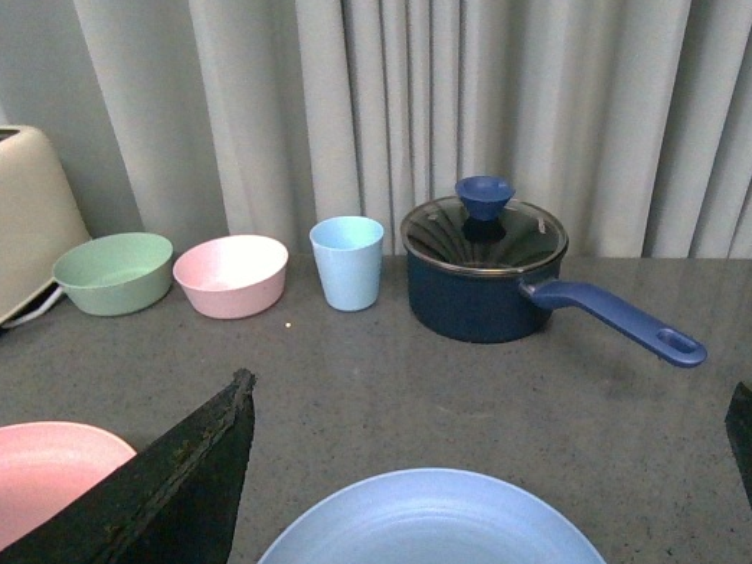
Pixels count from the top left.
Pointing the fingers straight at the pink plate located at (x=35, y=468) calls for a shift of 30 cm left and 26 cm down.
The pink plate located at (x=35, y=468) appears at a camera distance of 41 cm.
